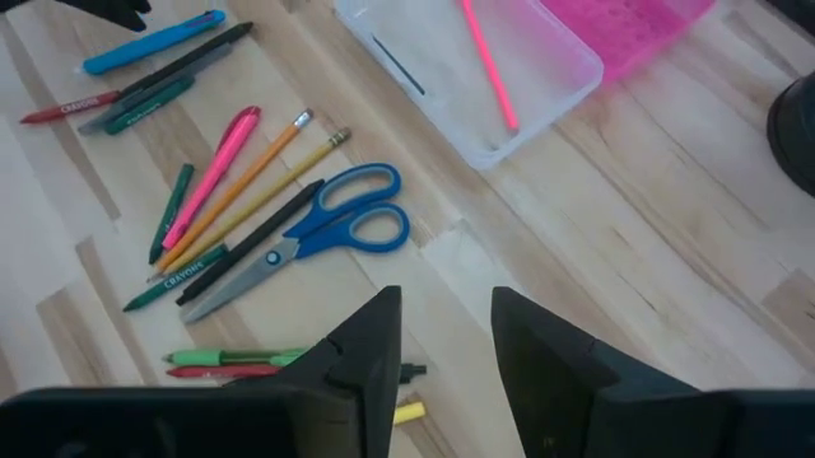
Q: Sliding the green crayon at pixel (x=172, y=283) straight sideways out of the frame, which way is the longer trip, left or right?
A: right
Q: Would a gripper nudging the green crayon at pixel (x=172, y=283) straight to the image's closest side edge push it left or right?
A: left
